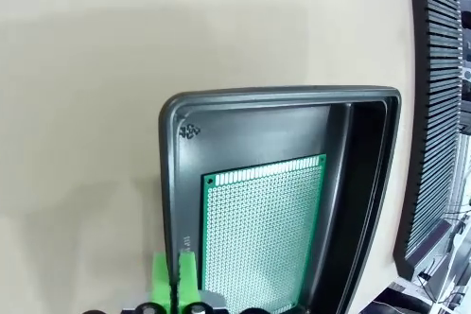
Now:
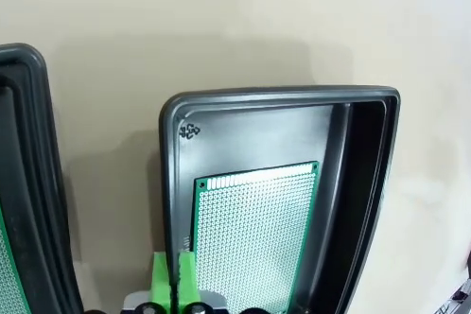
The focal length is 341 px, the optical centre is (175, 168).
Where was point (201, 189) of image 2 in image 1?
moved
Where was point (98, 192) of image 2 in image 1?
out of view
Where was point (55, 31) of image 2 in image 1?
out of view
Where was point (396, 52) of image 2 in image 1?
[7, 49]
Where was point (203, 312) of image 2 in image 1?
on the gripper
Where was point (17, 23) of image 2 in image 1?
out of view
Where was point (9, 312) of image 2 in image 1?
out of view
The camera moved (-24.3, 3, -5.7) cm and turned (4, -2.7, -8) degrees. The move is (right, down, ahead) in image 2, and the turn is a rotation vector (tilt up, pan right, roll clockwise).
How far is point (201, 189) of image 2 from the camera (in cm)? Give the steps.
Same point in image 1: it moved, so can't triangulate
Estimated depth ≈ 14.9 cm
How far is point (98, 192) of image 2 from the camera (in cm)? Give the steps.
Same point in image 1: out of view, so can't triangulate
Estimated depth ≈ 15.4 cm
